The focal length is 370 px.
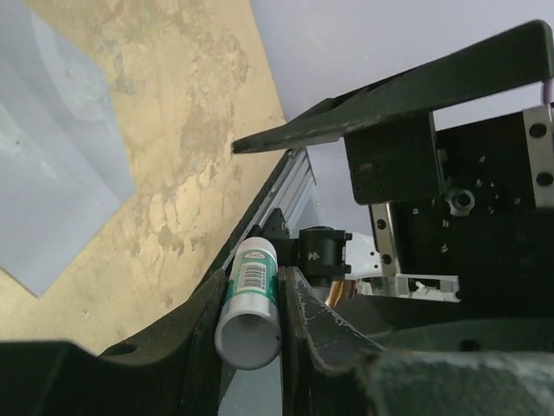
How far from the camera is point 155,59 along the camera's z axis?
0.427 meters

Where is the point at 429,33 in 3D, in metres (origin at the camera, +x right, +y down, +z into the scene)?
(0.249, -0.284, 0.602)

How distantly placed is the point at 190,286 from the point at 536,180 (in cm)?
39.5

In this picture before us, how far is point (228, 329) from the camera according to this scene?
10.6 cm

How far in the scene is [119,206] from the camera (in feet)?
1.226

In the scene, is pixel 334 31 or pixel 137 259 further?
pixel 334 31

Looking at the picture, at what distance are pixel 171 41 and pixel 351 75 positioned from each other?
0.353 meters

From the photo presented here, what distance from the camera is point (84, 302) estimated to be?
0.332m

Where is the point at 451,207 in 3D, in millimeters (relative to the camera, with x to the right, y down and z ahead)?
(86, 0, 182)

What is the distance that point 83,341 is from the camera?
1.083 feet

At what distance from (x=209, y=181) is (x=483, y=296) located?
1.309ft

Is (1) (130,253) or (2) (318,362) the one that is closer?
(2) (318,362)

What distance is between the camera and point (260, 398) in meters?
0.592

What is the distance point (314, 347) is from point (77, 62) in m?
0.329

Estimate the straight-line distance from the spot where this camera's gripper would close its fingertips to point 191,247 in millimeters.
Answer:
338

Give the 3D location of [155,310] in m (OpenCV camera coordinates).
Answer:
(-0.134, 0.113, 0.410)

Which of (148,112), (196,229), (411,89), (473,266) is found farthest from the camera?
(196,229)

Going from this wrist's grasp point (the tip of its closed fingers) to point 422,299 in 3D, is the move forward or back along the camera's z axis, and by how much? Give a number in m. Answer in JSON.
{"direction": "forward", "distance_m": 0.039}

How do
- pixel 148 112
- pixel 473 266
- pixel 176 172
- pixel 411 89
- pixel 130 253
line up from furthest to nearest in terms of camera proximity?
pixel 176 172
pixel 148 112
pixel 130 253
pixel 473 266
pixel 411 89

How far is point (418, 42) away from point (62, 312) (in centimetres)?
63.1

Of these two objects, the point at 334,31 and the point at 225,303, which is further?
the point at 334,31

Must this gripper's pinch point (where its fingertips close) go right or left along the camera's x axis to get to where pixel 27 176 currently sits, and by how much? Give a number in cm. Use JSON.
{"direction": "left", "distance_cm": 18.8}

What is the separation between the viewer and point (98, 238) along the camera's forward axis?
348mm

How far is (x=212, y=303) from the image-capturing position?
108 mm

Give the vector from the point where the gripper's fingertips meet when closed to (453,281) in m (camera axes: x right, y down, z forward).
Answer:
(0.093, 0.010, 0.031)

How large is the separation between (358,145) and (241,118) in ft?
1.379

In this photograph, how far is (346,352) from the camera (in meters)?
0.074
